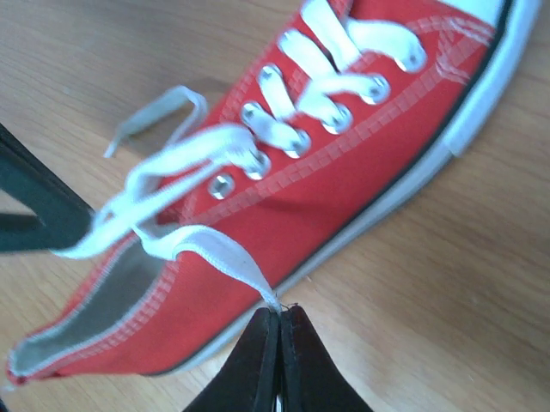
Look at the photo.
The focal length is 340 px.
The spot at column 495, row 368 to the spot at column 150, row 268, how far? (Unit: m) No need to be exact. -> Approximately 0.14 meters
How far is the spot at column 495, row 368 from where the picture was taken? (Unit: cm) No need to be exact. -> Approximately 12 centimeters
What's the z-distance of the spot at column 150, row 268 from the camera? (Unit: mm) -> Approximately 136 millimeters
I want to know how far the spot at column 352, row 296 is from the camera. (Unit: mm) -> Approximately 149 millimeters
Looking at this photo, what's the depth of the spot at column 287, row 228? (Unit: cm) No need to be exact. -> Approximately 12 centimeters
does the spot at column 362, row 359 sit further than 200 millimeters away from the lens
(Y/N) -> N
